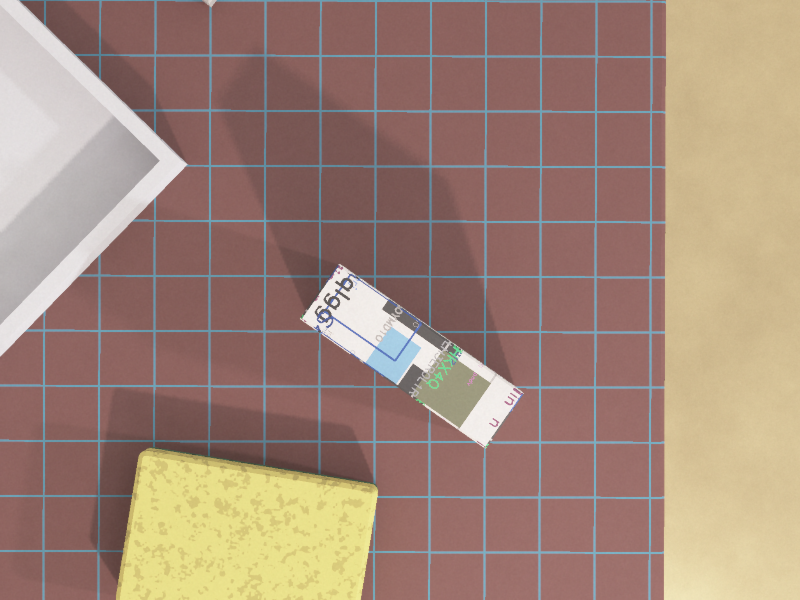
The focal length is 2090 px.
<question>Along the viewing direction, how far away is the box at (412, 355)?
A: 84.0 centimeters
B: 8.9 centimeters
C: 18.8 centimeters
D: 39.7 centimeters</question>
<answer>A</answer>
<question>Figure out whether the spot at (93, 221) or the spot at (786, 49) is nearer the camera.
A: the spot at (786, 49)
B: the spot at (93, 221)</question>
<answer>B</answer>
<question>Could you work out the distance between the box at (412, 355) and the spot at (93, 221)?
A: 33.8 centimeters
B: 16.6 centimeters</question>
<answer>B</answer>
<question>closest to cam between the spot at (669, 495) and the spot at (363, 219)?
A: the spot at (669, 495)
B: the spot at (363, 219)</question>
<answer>B</answer>
